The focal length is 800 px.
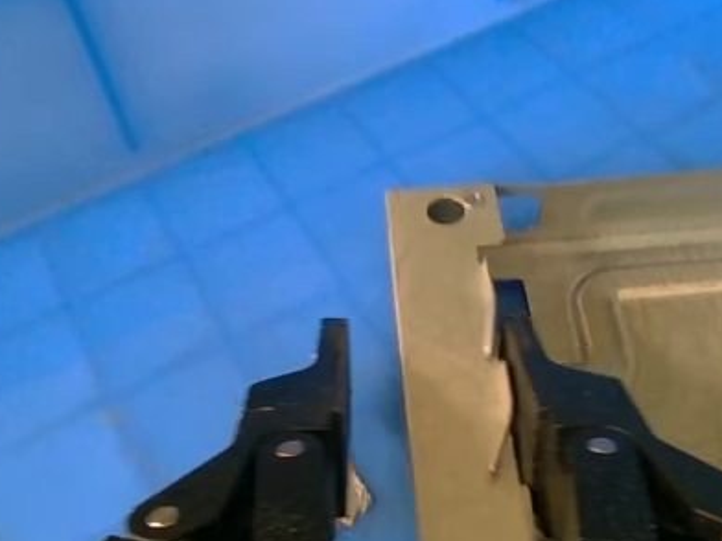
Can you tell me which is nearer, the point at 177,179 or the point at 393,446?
the point at 393,446

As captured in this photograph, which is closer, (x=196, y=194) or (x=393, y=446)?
(x=393, y=446)

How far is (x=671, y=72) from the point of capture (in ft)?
0.926

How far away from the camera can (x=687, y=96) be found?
275mm

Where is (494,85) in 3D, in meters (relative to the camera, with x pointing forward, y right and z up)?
(0.284, 0.047, 0.064)

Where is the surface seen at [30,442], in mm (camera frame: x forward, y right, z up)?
(210, -87, -46)

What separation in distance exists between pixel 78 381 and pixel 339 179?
0.335 feet

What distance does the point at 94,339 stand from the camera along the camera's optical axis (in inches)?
9.03

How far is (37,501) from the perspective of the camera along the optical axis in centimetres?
19.8

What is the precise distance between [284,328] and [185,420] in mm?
38

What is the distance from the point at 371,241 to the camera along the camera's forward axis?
245 mm

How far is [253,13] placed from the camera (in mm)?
249

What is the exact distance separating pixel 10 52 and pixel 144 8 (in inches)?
1.50

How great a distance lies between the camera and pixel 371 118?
0.278 meters

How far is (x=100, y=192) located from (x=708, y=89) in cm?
20.7

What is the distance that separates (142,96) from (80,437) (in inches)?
4.14

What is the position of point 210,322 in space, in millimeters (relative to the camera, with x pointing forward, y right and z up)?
(230, -43, -15)

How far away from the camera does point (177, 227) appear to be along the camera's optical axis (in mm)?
254

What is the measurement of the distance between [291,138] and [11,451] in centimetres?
13.3

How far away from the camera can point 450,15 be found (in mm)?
289
